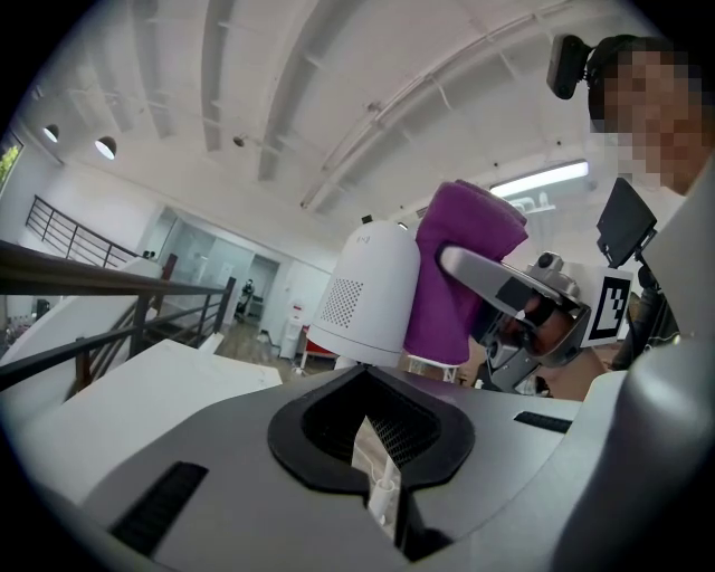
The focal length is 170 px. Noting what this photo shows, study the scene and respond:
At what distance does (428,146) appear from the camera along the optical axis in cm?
189.5

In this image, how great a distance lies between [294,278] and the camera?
3866 millimetres

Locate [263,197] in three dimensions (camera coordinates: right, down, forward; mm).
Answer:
(-2508, -2209, 3592)

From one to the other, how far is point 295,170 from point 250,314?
15.889 feet

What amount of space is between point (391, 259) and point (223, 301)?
3974 millimetres

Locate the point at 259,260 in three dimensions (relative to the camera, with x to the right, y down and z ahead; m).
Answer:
(-3.610, -0.851, 5.330)

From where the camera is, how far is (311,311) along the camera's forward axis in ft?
13.000

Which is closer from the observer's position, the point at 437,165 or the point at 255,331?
the point at 437,165

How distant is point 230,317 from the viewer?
4340 millimetres

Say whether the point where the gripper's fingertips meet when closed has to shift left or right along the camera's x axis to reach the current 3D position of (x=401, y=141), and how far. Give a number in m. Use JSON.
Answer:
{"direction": "right", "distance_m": 0.536}

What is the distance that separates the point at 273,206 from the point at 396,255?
4720mm

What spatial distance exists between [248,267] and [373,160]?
4.684 metres

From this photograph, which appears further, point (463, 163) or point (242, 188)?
point (242, 188)

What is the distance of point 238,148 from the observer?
2.534m

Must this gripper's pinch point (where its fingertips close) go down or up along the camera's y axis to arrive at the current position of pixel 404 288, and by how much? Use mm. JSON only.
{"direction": "up", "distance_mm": 51}

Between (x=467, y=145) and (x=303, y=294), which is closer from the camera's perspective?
(x=467, y=145)

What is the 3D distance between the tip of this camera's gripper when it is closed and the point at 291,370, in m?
3.333

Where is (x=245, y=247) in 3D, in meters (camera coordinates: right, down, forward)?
(-3.700, -1.186, 4.609)

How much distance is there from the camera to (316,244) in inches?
171.56

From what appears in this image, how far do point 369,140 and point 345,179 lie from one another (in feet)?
3.647

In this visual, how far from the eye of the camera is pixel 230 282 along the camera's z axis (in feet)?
9.946

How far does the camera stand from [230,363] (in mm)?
710

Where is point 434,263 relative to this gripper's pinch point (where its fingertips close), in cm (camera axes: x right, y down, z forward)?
(5.5, -7.3, 3.4)

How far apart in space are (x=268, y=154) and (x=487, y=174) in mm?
3934

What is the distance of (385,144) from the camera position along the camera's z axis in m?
2.061

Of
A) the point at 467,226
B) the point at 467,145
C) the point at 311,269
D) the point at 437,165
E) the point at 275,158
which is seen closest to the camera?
the point at 467,226

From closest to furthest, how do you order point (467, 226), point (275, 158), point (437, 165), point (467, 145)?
point (467, 226) → point (467, 145) → point (437, 165) → point (275, 158)
